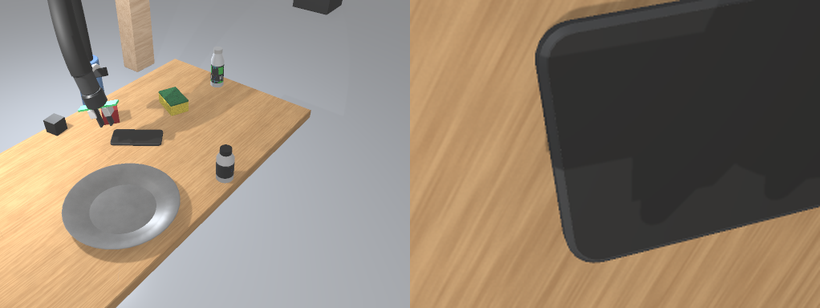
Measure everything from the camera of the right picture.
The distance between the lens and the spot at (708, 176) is 17.7 cm.
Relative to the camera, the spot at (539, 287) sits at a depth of 18.3 cm.
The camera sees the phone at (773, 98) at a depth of 17.3 cm.
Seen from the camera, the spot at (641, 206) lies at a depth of 17.4 cm.
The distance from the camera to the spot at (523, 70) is 15.9 cm.
